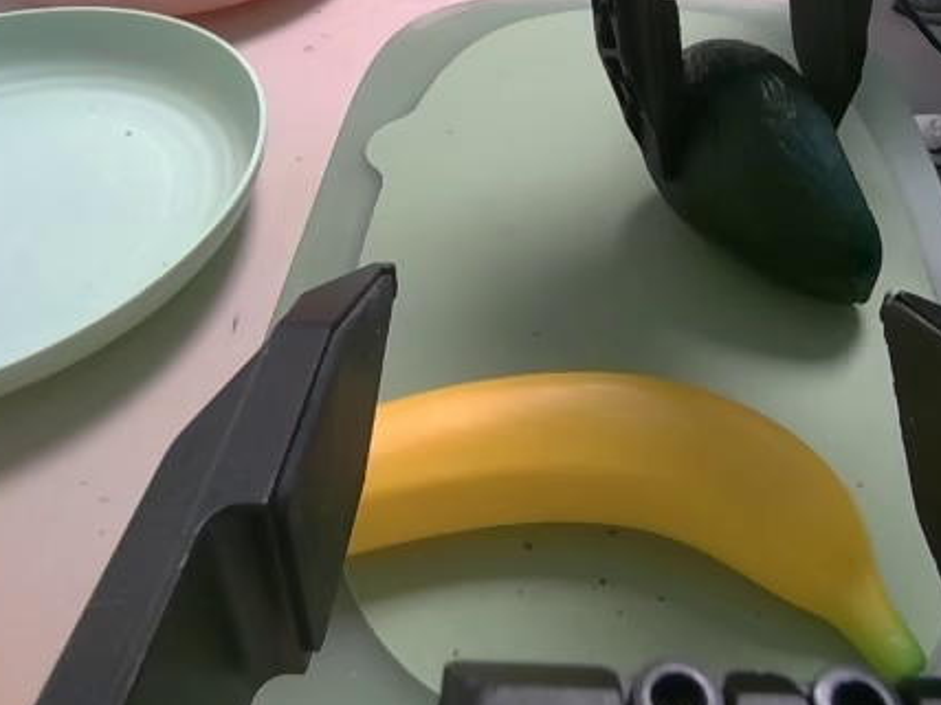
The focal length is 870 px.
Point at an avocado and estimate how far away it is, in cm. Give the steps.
Pixel: (766, 183)
Edges: (682, 107), (881, 240)
Span in the image = √((881 - 682)² + (240 - 107)²) = 239 px
Physical span ≈ 7.3 cm
Depth = focal length · physical span / span in the image = 870 · 7.3 / 239 = 26.6 cm
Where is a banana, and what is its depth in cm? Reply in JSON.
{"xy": [667, 457], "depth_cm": 20.5}
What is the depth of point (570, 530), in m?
0.220
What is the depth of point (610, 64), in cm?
26.4
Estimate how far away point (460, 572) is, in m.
0.214
